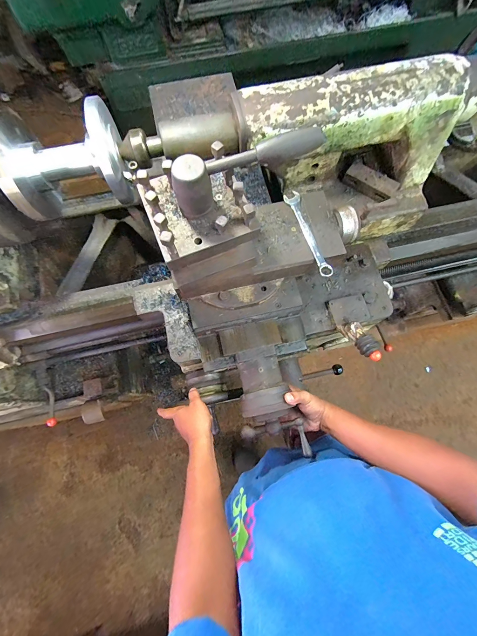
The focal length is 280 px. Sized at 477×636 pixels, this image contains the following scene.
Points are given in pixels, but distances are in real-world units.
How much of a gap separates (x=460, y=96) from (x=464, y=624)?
0.70 m

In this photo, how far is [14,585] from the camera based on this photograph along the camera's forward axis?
4.281 feet

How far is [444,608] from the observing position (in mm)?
199

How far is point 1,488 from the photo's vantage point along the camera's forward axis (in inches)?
53.17

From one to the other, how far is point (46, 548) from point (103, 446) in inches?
19.71

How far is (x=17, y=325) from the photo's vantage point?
0.63 meters

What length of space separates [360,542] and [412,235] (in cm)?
71.8

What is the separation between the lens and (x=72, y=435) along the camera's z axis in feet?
4.58

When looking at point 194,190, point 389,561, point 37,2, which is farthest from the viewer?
point 37,2

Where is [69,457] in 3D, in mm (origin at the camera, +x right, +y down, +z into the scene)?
(-820, 679, 1382)

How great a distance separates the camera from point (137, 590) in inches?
48.12

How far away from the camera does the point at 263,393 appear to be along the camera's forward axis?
0.53m

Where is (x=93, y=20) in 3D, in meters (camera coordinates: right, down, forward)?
(-0.648, -1.331, 1.272)

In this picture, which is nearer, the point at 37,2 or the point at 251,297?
the point at 251,297

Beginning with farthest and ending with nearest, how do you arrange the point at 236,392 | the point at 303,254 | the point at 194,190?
1. the point at 236,392
2. the point at 303,254
3. the point at 194,190

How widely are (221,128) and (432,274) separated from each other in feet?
3.18

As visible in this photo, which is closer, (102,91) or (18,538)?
(18,538)

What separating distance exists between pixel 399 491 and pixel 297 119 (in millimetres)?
574

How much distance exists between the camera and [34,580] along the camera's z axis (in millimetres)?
1311

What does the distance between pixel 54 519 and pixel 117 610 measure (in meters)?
0.47

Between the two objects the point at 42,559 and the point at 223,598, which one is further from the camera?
the point at 42,559

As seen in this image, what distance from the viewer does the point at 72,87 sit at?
1.97 metres

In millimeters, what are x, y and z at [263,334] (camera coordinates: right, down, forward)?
(52, 35, 578)
